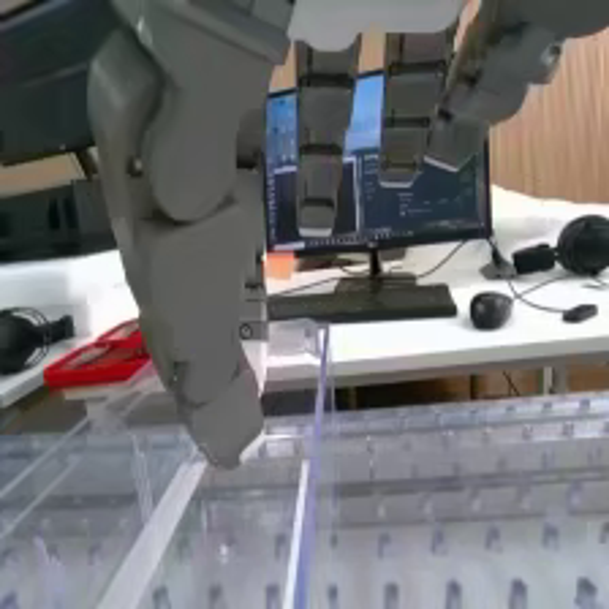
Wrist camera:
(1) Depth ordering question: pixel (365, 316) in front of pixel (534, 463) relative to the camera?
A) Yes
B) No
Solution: B) No
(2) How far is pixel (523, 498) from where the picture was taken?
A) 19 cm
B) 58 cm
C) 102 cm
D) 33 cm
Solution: A) 19 cm
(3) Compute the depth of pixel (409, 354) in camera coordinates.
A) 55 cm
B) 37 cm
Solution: A) 55 cm
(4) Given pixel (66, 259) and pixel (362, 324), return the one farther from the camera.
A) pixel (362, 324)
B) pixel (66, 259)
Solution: B) pixel (66, 259)
